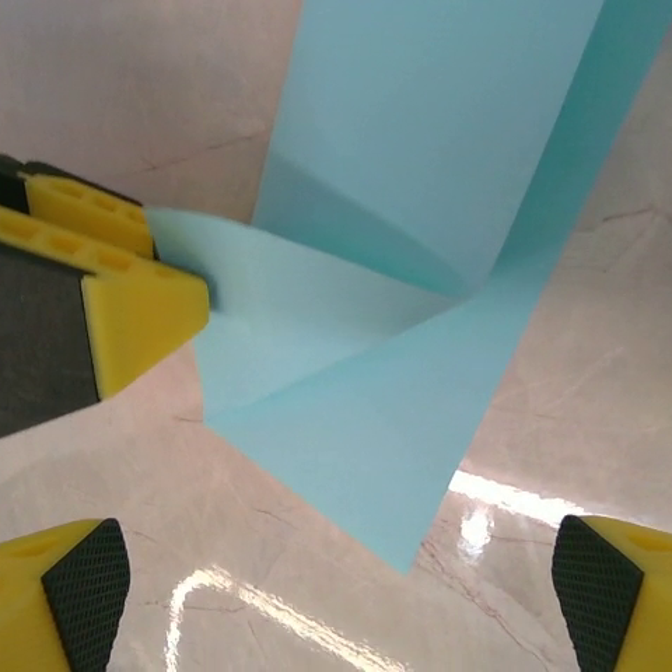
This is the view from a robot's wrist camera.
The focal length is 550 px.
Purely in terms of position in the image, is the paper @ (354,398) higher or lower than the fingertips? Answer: higher
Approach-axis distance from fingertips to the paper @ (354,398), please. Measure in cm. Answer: 8.0 centimeters
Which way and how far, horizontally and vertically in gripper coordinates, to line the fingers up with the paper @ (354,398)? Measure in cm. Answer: right: 0.6 centimeters, down: 2.2 centimeters
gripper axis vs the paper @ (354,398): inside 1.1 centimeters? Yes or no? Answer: no
